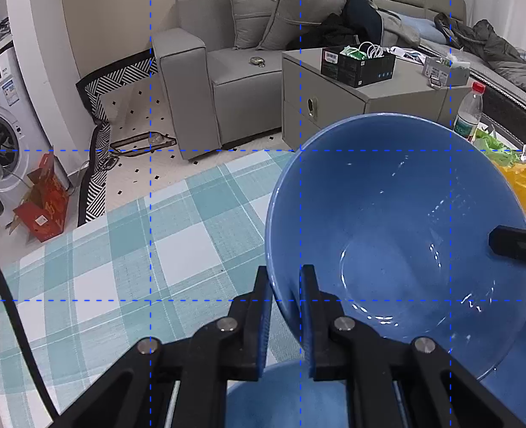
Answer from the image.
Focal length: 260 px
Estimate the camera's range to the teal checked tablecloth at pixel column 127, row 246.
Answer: 0.345 metres.
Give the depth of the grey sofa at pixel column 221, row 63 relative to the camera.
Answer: 1.096 metres.
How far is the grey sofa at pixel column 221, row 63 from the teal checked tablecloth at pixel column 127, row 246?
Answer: 1.071 metres.
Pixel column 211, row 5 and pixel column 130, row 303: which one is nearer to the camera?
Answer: Pixel column 130, row 303.
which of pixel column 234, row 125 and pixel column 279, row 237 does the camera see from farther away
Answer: Pixel column 234, row 125.
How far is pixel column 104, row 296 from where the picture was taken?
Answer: 0.294 metres.
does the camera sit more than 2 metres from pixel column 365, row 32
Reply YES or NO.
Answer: NO.
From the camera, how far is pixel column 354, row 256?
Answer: 0.175 metres.
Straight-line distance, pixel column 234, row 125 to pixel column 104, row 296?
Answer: 0.965 metres.
